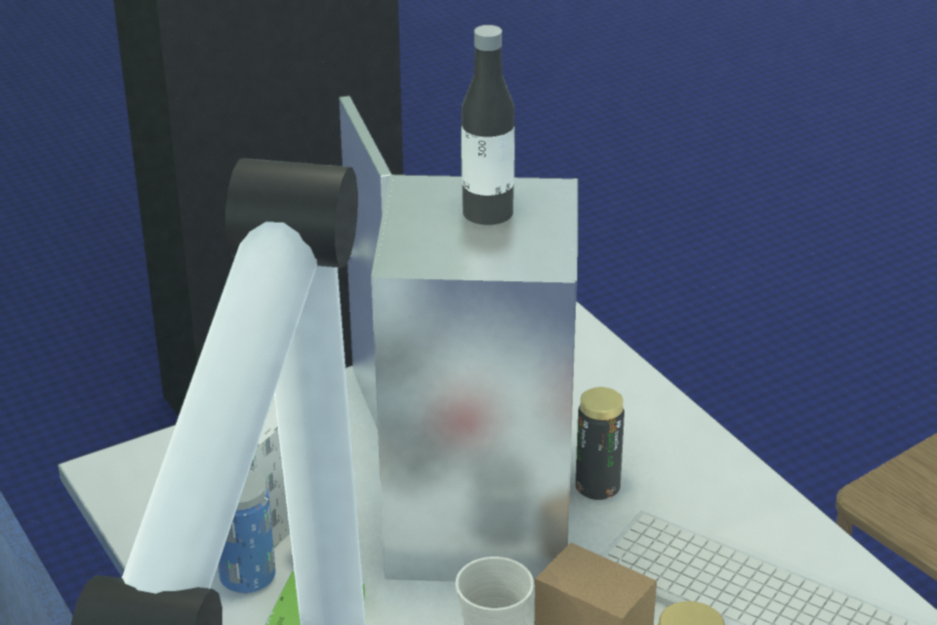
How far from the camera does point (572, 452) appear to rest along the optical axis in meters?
2.417

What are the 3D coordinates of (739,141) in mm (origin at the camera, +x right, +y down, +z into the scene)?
(768, -486, 5016)

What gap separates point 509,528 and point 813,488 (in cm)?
172.5

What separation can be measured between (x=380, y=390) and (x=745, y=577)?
52.1 cm

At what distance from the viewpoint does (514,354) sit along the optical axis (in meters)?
2.006

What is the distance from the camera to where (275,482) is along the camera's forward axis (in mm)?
2212

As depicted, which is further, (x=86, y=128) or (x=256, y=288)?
(x=86, y=128)

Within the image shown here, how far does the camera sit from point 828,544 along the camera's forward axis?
2.258 m

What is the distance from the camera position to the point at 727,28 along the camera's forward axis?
5.643 m

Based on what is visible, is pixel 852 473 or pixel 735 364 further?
pixel 735 364

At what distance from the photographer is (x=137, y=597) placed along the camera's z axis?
132.9 cm

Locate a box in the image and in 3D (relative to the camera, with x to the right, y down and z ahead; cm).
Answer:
[592, 592], at (14.6, 32.8, 207.7)

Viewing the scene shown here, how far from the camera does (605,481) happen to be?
2.309 m

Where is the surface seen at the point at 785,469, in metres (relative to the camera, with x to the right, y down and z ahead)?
(0.678, 0.336, 3.788)

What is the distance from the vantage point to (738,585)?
2172 mm

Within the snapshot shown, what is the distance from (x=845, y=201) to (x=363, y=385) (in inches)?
99.91

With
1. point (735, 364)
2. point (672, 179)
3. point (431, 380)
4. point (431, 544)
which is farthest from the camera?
point (672, 179)

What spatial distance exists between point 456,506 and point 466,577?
9.2 centimetres
